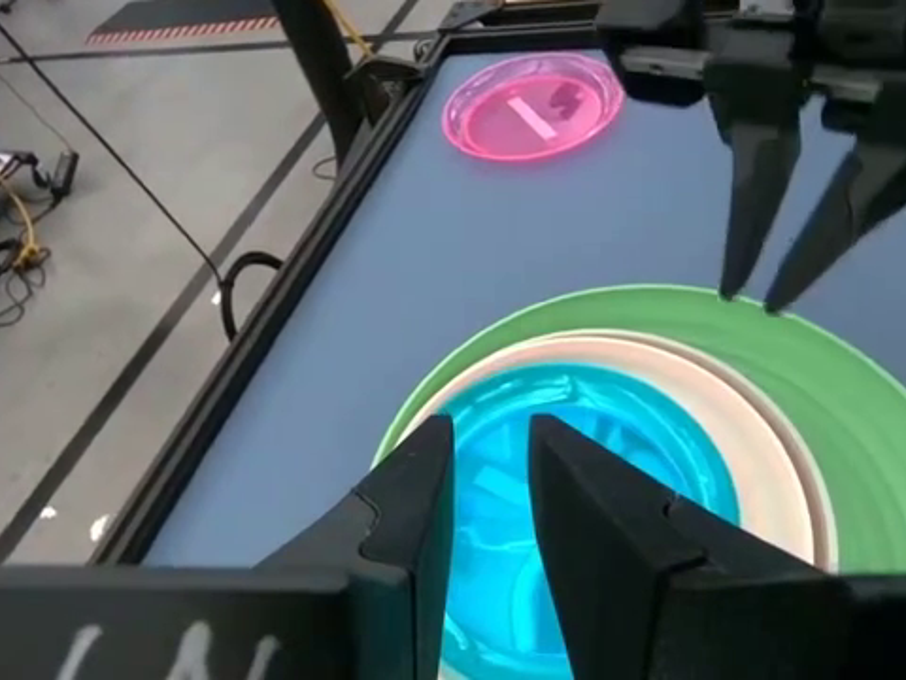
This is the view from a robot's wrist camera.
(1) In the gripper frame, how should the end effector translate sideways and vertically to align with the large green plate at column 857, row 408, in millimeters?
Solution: right by 177 millimeters, then down by 63 millimeters
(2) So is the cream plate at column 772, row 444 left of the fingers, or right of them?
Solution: right
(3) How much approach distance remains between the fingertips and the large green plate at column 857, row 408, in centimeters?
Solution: about 15 centimeters
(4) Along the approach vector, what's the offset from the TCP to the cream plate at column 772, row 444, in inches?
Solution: about 5 inches
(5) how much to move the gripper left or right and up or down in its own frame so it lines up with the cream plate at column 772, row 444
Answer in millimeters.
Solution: right by 136 millimeters, then down by 75 millimeters
